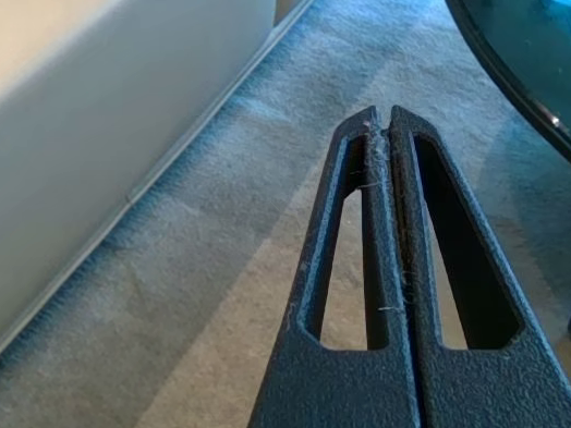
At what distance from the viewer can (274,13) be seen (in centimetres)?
103.4

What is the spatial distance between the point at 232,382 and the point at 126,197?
25.0cm

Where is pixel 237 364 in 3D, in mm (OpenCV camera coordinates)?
(-55, 179, 863)

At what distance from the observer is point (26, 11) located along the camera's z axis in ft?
2.006

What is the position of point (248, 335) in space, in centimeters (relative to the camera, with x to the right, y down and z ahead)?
(-4.3, 15.0, 88.9)

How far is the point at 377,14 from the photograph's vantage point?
51.07 inches

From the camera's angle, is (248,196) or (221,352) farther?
(248,196)

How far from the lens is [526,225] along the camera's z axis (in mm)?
994

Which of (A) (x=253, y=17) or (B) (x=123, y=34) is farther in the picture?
(A) (x=253, y=17)

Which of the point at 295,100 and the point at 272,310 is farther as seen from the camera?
the point at 295,100

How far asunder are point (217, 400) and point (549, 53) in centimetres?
52.8

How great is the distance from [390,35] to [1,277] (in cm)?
83.5

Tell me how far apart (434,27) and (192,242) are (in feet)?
2.052

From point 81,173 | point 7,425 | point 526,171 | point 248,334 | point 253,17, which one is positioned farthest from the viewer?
point 526,171

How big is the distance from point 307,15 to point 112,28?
0.696 metres

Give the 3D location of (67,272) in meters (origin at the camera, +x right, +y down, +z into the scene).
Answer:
(-0.233, 0.063, 0.778)

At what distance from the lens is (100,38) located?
0.649 m

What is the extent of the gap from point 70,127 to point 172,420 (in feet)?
1.174

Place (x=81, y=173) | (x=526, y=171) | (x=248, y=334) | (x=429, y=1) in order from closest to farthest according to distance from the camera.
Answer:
(x=81, y=173), (x=248, y=334), (x=526, y=171), (x=429, y=1)

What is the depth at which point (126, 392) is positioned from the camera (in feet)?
2.759

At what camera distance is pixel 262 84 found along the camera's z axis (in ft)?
3.874

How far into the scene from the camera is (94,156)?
72.3 centimetres

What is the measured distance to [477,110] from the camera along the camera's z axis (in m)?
1.139
